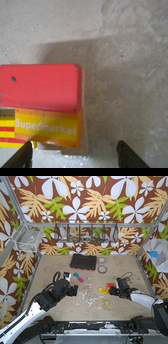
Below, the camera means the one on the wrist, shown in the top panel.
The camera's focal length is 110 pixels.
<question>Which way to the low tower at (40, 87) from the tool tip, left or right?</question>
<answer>Left.</answer>
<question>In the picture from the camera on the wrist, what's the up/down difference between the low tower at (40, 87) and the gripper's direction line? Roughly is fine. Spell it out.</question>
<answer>Up two inches.</answer>
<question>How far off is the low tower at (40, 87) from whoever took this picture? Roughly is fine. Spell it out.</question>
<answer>Three inches.</answer>
